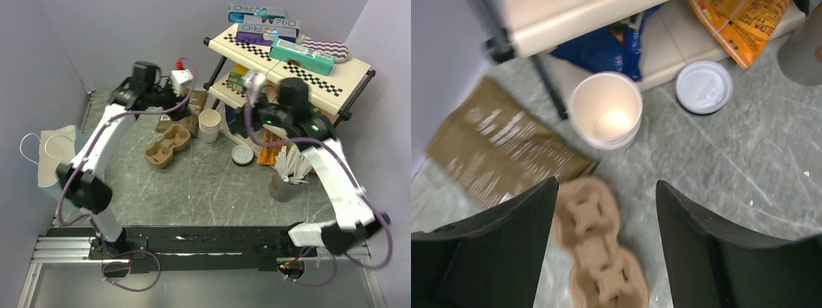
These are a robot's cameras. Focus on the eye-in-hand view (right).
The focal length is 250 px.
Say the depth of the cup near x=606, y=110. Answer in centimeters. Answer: 37.4
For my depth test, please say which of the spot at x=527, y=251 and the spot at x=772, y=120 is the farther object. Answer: spot at x=772, y=120
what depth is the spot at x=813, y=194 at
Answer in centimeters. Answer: 41.1
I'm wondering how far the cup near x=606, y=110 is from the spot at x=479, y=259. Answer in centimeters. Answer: 32.1
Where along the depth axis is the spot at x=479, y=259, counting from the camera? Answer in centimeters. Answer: 6.9
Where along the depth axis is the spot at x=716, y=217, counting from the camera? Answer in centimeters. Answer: 9.1
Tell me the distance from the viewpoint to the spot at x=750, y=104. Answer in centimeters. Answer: 45.0
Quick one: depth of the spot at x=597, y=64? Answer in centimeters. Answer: 42.9
